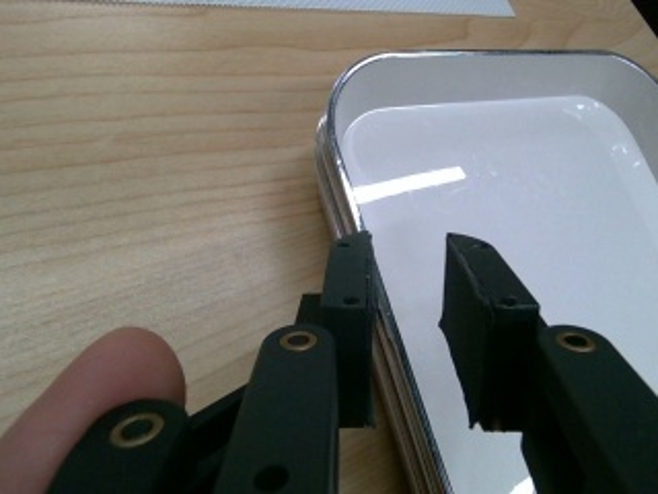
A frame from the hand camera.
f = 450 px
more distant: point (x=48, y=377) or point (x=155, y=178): Point (x=155, y=178)
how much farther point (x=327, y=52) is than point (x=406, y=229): 3.6 cm
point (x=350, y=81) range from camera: 13.4 cm
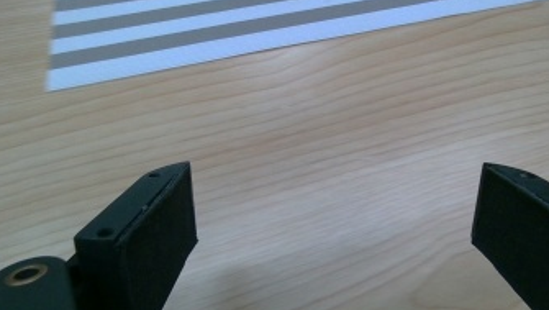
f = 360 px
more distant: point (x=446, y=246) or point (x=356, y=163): Point (x=356, y=163)
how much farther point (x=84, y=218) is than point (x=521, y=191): 6.9 cm
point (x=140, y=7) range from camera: 20.6 cm
